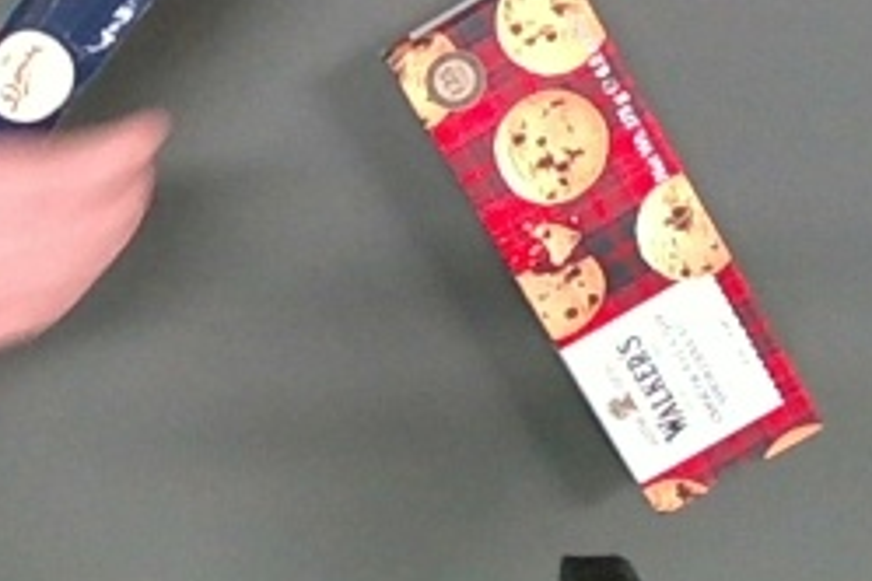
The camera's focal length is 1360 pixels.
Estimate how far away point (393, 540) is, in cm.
58.3
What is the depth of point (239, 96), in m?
0.53
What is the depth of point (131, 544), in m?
0.58
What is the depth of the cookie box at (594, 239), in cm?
49.9
